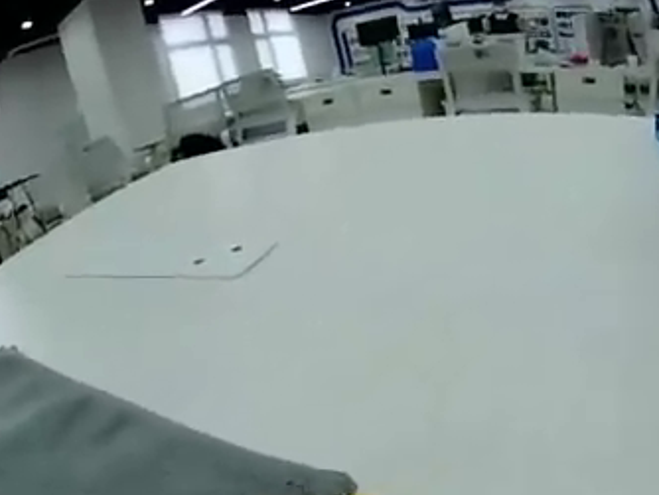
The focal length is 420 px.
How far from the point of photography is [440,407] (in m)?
0.152

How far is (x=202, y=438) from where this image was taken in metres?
0.150

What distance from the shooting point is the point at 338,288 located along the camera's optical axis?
0.256 metres

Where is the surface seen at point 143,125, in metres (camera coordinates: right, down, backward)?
(-1.997, -1.396, -4.118)

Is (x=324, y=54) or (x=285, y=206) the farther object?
(x=324, y=54)

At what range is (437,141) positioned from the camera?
57.5 cm

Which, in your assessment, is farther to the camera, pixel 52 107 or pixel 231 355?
pixel 52 107

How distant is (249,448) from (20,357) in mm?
253

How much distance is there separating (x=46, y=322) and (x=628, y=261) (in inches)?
18.65

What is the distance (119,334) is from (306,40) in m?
7.245

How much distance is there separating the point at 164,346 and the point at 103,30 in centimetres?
485.3

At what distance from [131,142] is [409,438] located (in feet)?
15.006

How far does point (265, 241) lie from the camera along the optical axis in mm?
356

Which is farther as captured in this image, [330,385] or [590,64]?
[590,64]

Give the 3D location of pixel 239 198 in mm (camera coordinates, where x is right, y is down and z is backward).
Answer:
(-112, -64, -517)

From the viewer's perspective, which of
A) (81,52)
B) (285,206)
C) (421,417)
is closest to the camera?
(421,417)

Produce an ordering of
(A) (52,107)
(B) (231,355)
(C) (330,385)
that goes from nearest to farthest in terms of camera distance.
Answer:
(C) (330,385) < (B) (231,355) < (A) (52,107)

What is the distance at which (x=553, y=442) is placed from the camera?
0.399ft

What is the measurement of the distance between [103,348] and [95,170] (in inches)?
141.99

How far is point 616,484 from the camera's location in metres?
0.097

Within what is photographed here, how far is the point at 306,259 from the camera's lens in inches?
11.93

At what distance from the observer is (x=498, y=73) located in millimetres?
2191

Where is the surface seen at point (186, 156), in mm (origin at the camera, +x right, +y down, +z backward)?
(-927, -619, -2603)
